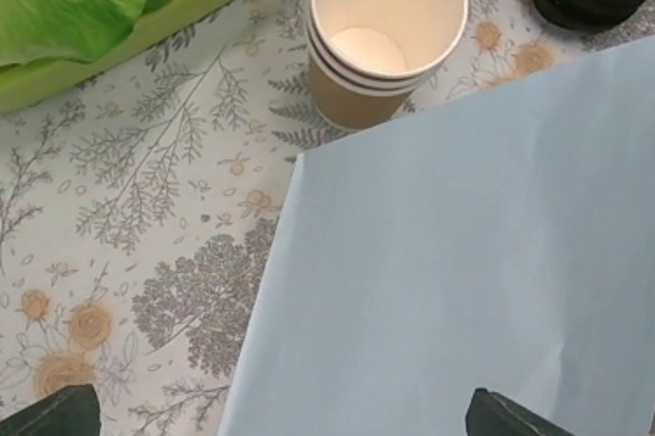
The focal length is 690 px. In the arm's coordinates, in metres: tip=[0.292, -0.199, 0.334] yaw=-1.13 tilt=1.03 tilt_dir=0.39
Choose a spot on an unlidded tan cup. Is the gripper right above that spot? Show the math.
Unlidded tan cup: at (386, 13)
Going straight down, the gripper lands at: (245, 420)
Error right in the picture ≈ 0.084 m
Error up in the picture ≈ 0.258 m
Picture right, in the arm's axes = (cos(yaw), sin(yaw)) = (cos(-1.13), sin(-1.13)) = (0.427, -0.904)
Picture up, in the arm's axes = (-sin(yaw), cos(yaw)) = (0.904, 0.427)
Move = error right × picture right + error up × picture up = 0.084 × (0.427, -0.904) + 0.258 × (0.904, 0.427) = (0.269, 0.034) m
New position = tip + move = (0.292, -0.199) + (0.269, 0.034) = (0.561, -0.165) m
Length of the move = √(0.269² + 0.034²) = 0.271 m
Lined up (within 0.02 m)? 0.271 ≥ 0.02, so no
